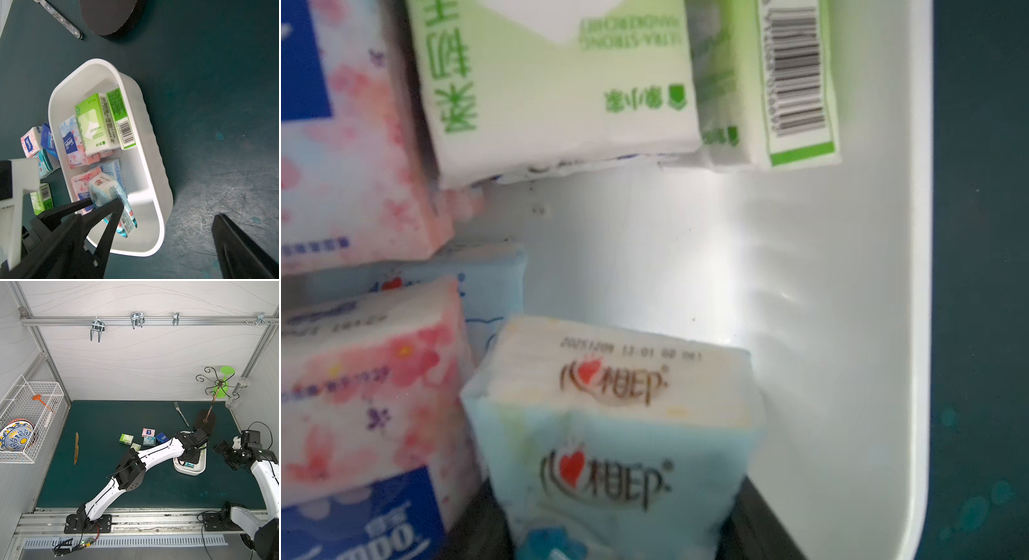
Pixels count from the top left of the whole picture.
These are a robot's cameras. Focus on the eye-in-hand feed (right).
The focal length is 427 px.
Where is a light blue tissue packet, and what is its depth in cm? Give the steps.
Position in the image: (609, 457)
Opposite edges: (488, 476), (745, 476)
Span in the image = 745 − 488 = 257 px
True span ≈ 4.1 cm
Distance from the camera = focal length × true span / span in the image = 427 × 4.1 / 257 = 6.8 cm
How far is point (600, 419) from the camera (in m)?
0.064
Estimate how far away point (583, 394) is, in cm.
6.6
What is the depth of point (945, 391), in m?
0.186
